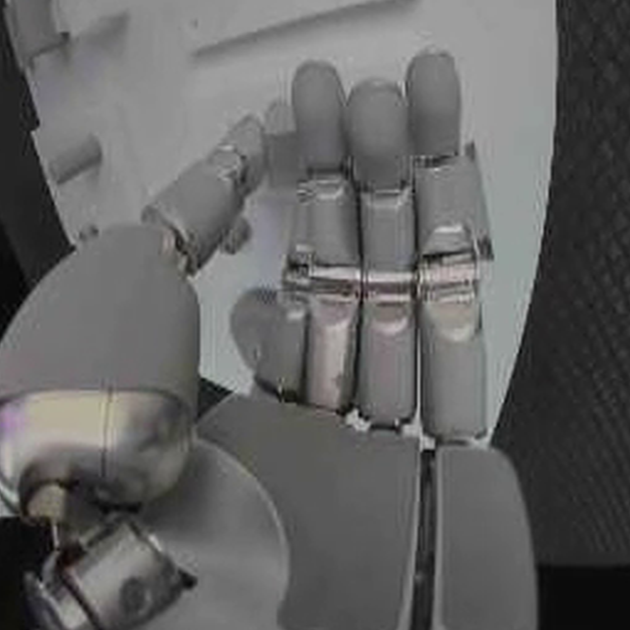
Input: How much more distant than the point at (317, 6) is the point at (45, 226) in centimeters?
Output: 22.2 cm
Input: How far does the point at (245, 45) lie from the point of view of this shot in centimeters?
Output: 12.4 cm
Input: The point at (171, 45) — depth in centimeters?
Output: 13.4 cm
